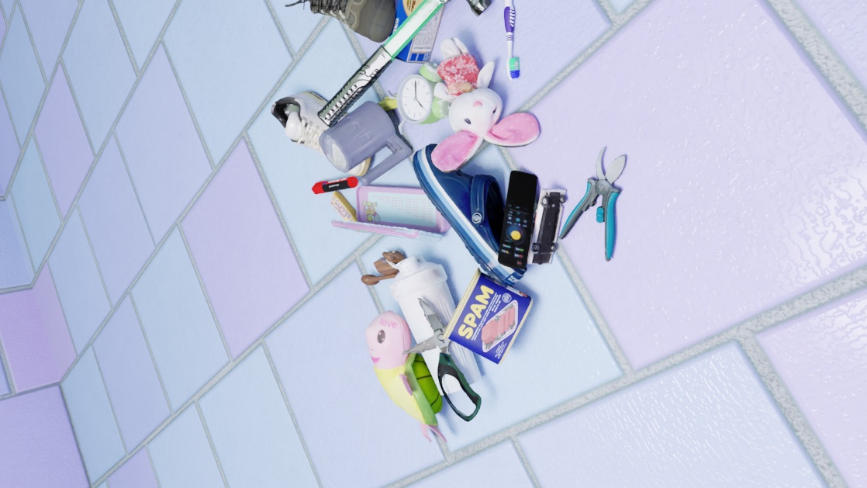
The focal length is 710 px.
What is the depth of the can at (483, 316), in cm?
104.7
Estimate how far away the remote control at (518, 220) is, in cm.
99.6
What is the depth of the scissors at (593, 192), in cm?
95.8
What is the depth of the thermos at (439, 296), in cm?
115.0
